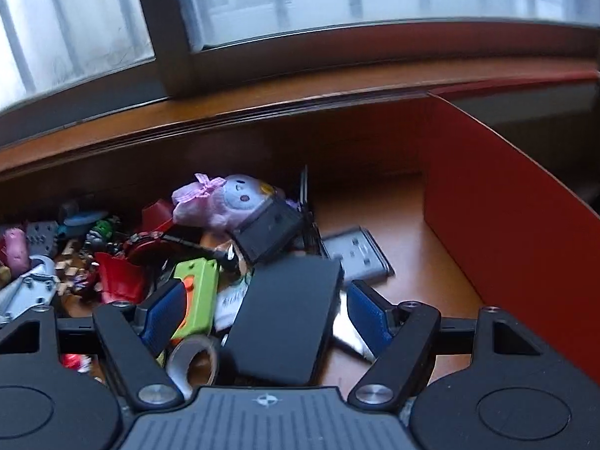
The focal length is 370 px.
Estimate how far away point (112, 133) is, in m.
0.384
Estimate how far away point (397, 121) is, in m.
0.350
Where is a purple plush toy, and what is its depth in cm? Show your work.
Location: (218, 204)
Opposite edges: (223, 232), (225, 178)
Size in pixels = √((225 - 223)² + (232 - 178)²) = 54 px
Real size ≈ 5.1 cm
Depth = focal length × real size / size in pixels = 370 × 5.1 / 54 = 34.9 cm
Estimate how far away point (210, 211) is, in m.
0.331
